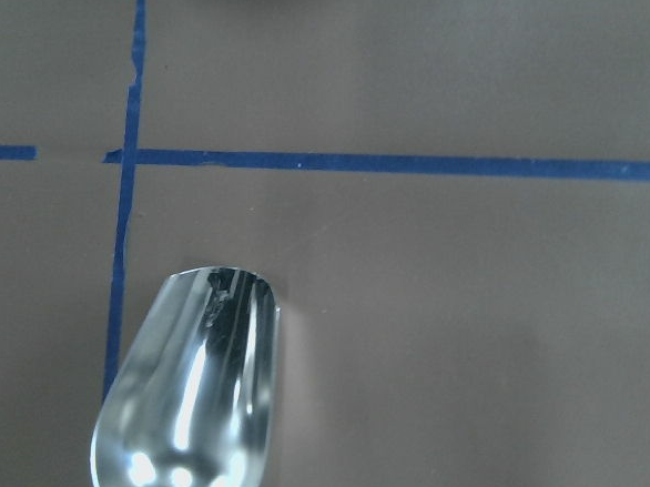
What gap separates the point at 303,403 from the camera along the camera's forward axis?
296mm

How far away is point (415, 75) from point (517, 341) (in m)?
0.155

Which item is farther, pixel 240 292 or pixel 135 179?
pixel 135 179

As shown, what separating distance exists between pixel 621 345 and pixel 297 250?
17.7 centimetres

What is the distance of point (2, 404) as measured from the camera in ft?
1.129

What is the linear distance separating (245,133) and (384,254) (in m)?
0.111

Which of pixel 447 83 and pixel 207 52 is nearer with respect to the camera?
pixel 447 83

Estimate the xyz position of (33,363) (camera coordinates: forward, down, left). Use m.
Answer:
(0.340, 0.080, 0.195)

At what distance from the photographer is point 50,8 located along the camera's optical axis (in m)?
0.348

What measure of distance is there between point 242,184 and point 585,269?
0.640 feet

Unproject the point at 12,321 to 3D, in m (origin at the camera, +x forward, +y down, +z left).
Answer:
(0.345, 0.053, 0.212)

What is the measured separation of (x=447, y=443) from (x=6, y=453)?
11.51 inches

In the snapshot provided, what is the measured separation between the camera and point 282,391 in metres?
0.299

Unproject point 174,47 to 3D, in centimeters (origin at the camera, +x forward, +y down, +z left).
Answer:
(32.4, -12.4, 9.5)

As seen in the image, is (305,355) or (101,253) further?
(101,253)

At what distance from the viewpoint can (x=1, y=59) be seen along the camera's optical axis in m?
0.356

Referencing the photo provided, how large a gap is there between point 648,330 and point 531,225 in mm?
76

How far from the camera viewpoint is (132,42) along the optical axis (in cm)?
33.1

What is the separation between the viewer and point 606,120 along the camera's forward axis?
0.265 meters

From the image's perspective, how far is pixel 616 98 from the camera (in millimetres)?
264

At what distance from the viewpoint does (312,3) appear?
304 millimetres
